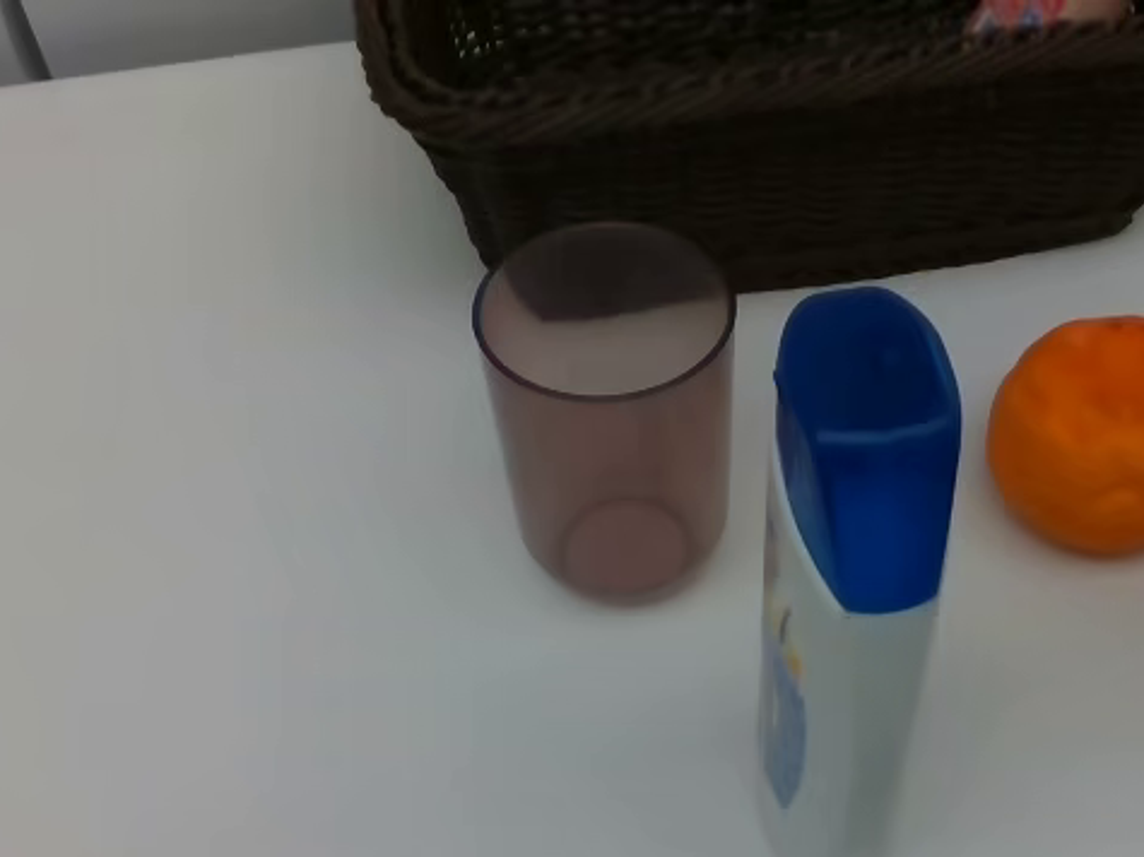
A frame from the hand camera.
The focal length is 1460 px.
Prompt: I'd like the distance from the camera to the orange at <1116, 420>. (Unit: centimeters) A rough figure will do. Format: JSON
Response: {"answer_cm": 42}

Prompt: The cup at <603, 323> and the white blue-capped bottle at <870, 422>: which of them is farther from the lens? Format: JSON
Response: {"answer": "cup"}

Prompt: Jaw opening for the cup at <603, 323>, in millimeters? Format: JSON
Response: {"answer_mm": 63}

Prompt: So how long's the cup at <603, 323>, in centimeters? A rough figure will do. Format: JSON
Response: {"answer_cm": 11}

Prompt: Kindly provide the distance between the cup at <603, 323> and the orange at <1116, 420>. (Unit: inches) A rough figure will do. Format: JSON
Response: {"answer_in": 6}

